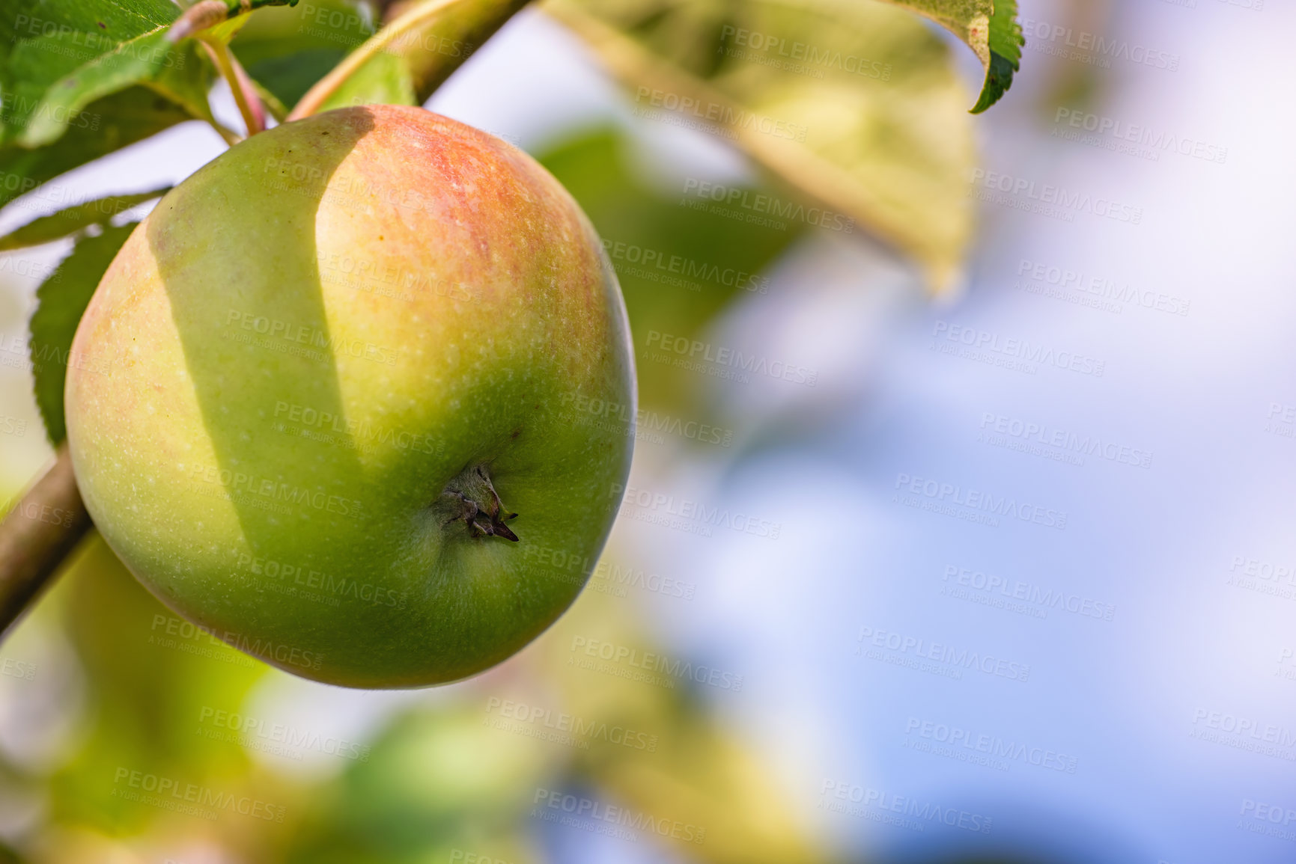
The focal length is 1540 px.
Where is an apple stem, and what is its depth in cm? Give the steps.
Location: (239, 86)
Opposite edges: (213, 40), (262, 131)
Size in the image = √((262 - 213)² + (131 - 40)²) = 103 px
Physical size ≈ 1.4 cm
Depth = focal length · physical size / size in the image = 1540 · 1.4 / 103 = 20.9 cm
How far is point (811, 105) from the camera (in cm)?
29.2
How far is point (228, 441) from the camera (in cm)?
18.2
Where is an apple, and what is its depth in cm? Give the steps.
Location: (356, 400)
Opposite edges: (336, 680), (382, 111)
Size in the image = √((382 - 336)² + (680 - 111)²) = 571 px
Physical size ≈ 6.9 cm
Depth = focal length · physical size / size in the image = 1540 · 6.9 / 571 = 18.6 cm
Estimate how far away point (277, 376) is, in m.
0.181
